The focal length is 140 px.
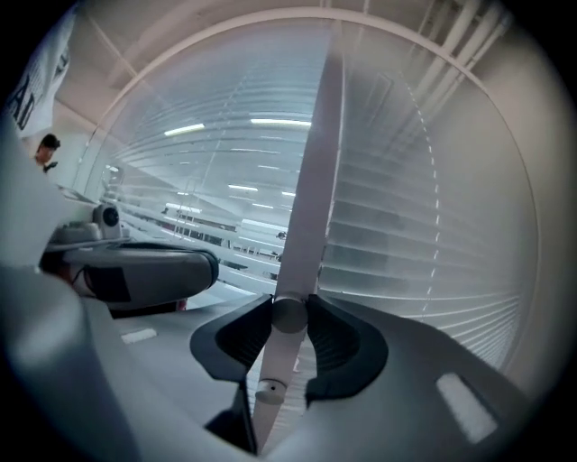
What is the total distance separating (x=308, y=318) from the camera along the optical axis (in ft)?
0.317

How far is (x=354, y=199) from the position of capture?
5.40 inches

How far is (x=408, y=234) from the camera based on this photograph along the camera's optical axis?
0.431ft

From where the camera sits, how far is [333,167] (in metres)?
0.116

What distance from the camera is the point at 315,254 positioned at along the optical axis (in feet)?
0.360

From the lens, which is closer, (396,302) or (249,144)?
(396,302)

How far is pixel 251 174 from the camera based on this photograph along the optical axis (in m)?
0.176

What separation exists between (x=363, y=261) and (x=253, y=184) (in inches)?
6.45

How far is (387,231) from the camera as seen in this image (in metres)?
0.133

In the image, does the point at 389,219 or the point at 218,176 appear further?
the point at 218,176

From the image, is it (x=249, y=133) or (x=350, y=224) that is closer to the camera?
(x=350, y=224)

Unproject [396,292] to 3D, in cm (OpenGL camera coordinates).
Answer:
(12.4, -7.4, -12.6)

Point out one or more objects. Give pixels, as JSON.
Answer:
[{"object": "wand", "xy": [436, 188]}]

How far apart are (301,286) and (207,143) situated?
255 millimetres

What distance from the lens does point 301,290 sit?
106 mm

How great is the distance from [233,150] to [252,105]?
0.346 feet

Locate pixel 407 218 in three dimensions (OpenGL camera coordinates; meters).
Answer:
(0.142, 0.013, -0.133)

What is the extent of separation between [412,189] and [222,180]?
0.259m
